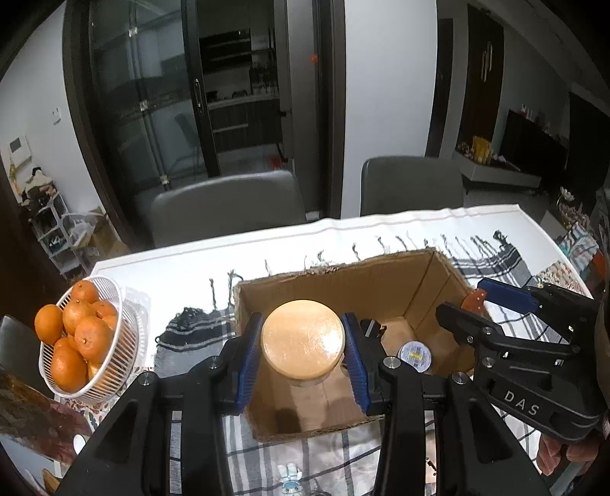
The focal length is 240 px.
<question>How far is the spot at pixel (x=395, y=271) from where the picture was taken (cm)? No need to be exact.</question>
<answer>Looks like 25 cm.</answer>
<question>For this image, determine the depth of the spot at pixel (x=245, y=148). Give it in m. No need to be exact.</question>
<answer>Around 2.86 m.</answer>
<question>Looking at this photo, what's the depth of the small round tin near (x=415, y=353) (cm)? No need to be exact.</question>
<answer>The depth is 27 cm.</answer>
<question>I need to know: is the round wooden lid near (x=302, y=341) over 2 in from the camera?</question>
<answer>Yes</answer>
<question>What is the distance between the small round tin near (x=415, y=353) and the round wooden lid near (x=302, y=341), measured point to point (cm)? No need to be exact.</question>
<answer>I get 25 cm.</answer>
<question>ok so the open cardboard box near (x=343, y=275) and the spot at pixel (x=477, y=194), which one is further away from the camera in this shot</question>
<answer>The spot at pixel (x=477, y=194) sits farther back.</answer>
